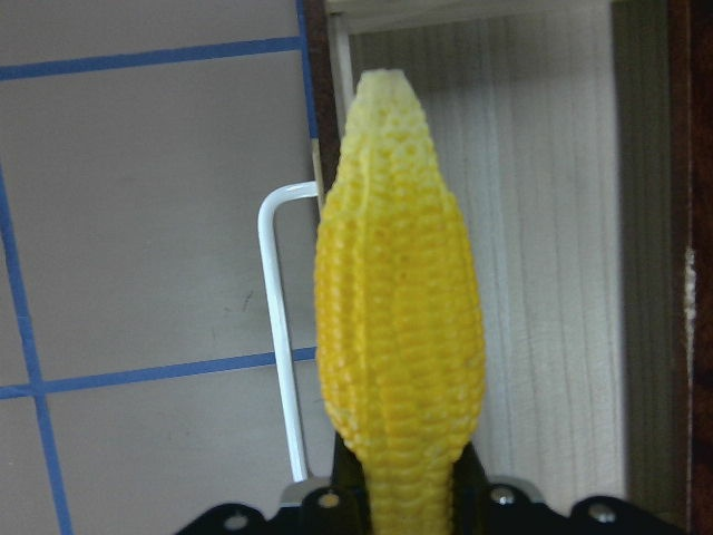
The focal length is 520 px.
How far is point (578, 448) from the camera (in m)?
0.283
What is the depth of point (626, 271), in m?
0.262
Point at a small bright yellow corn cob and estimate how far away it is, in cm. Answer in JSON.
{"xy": [399, 331], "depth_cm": 12.5}
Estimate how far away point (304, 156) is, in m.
0.393
